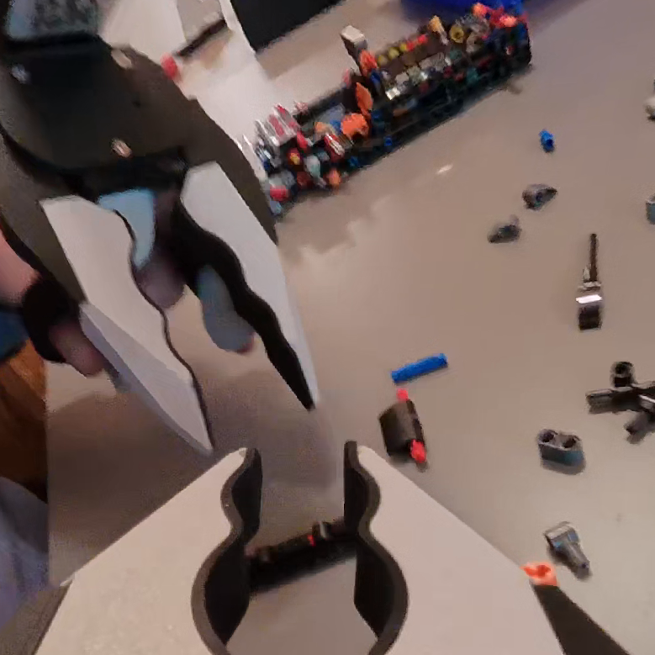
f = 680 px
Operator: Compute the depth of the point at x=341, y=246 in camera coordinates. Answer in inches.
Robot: 16.3 in
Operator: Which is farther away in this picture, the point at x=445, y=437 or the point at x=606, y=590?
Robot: The point at x=445, y=437
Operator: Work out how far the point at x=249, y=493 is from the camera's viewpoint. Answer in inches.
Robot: 4.8 in
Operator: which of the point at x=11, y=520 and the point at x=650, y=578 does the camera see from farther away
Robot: The point at x=11, y=520
